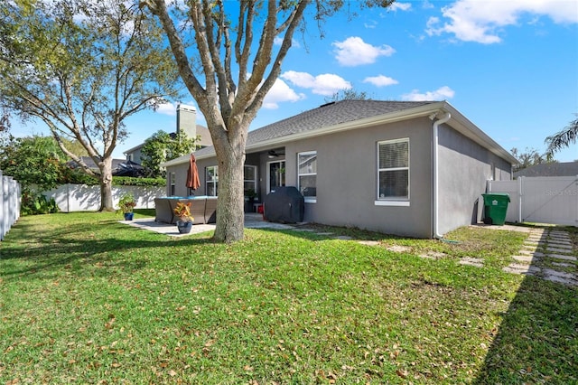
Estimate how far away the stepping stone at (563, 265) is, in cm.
478.1
